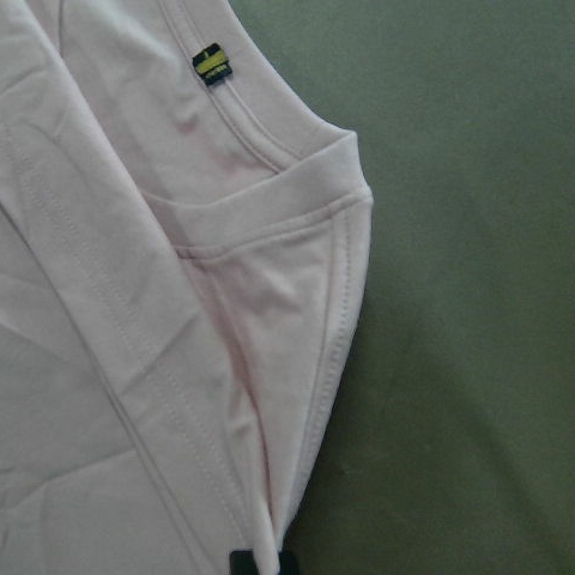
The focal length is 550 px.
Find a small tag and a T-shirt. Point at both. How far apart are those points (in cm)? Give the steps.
Small tag: pixel (210, 62), depth ≈ 21.9 cm
T-shirt: pixel (101, 227), depth ≈ 21.3 cm
Offset across the image ≈ 7.8 cm
Depth offset = 21.9 − 21.3 = 0.6 cm
Total distance = √(offset across the image² + depth offset²) = √(7.8² + 0.6²) = 7.8 cm
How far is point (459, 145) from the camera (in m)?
0.21
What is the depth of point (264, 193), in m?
0.21
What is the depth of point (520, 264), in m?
0.20
